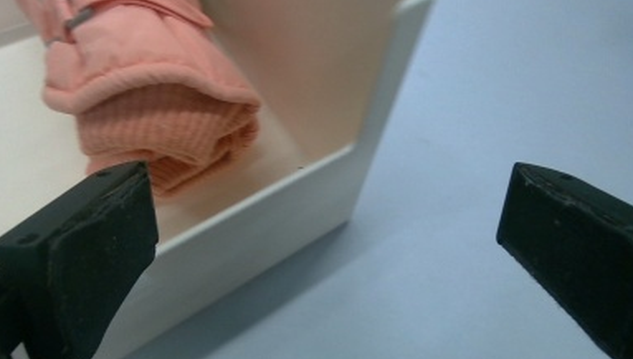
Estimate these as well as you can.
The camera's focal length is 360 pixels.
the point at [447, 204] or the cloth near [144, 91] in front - The cloth near [144, 91]
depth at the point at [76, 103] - 13.8 centimetres
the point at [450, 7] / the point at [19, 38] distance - 36.7 centimetres
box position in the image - [318, 191]
